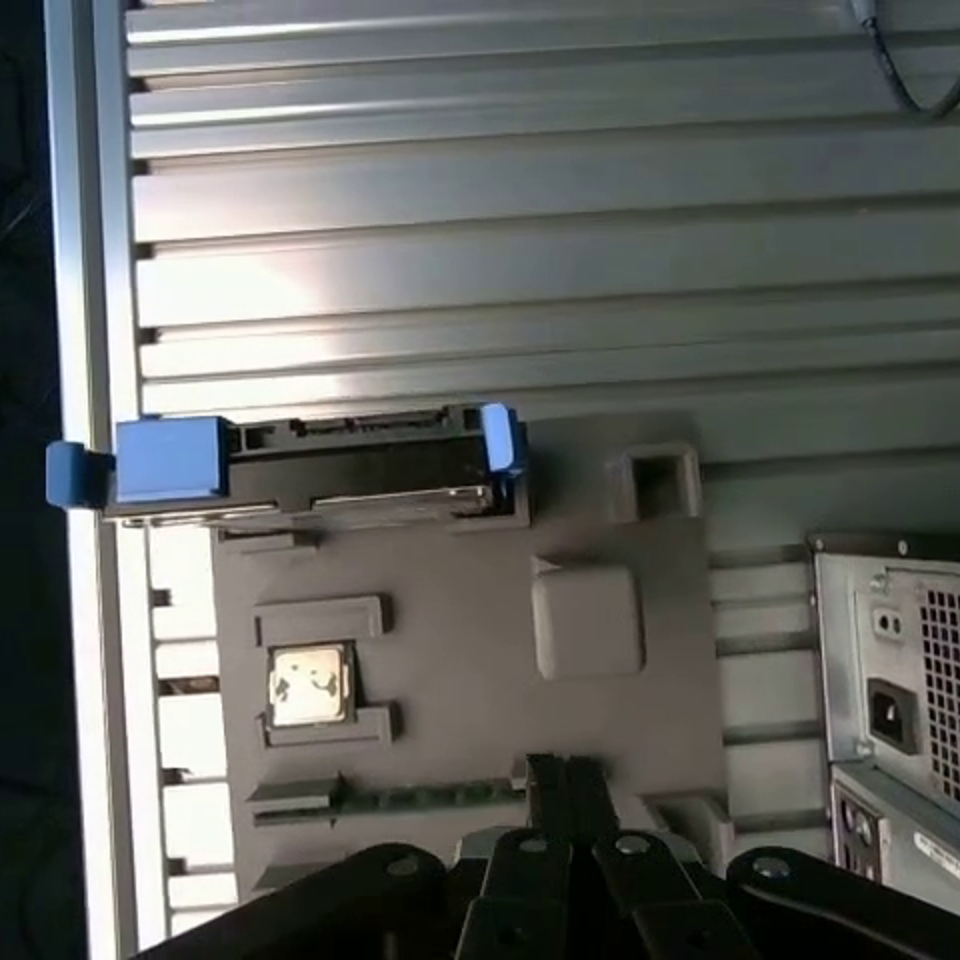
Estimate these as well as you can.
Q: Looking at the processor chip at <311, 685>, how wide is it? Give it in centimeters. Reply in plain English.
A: The processor chip at <311, 685> is approximately 3.8cm in width.
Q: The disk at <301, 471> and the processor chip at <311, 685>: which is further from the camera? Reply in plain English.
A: As for the disk at <301, 471> and the processor chip at <311, 685>, the farther away is the processor chip.
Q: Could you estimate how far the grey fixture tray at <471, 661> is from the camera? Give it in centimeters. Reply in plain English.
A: The grey fixture tray at <471, 661> has a depth from the camera of 34.7cm.
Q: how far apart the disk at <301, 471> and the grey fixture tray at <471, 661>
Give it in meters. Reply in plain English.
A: From the disk at <301, 471> to the grey fixture tray at <471, 661> it is 0.169m.
